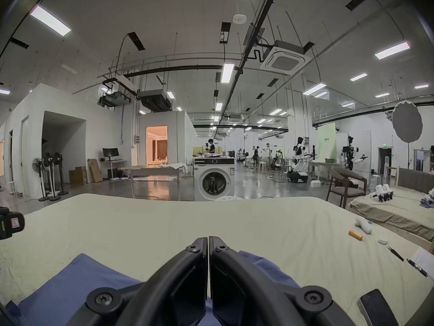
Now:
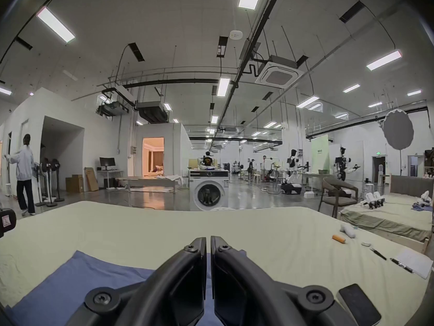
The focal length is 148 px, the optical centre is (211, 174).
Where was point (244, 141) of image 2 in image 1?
[249, 128]
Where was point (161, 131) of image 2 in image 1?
[165, 120]
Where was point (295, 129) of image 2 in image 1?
[301, 116]
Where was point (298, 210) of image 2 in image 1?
[309, 201]
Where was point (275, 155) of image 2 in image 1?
[280, 143]
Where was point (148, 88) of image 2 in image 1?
[150, 77]
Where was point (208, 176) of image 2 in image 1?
[213, 163]
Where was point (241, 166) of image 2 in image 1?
[246, 154]
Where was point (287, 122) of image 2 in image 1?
[293, 109]
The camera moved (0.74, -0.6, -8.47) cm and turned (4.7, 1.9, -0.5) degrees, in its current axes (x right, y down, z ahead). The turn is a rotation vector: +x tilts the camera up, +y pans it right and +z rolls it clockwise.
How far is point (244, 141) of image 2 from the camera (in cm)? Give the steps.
In image 1: (249, 128)
Lens distortion: small
With the camera's turn undone = (249, 128) rotated by (-4.7, -1.9, 0.5) degrees = (243, 142)
Disparity in x = 243 - 244 = -1 px, too small to triangulate
Depth ≈ 846.5 cm
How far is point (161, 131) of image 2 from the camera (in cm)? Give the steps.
In image 1: (165, 120)
Lens distortion: small
With the camera's turn undone = (165, 120) rotated by (-4.7, -1.9, 0.5) degrees = (161, 132)
Disparity in y = 132 - 131 = 1 px, too small to triangulate
Depth ≈ 691.5 cm
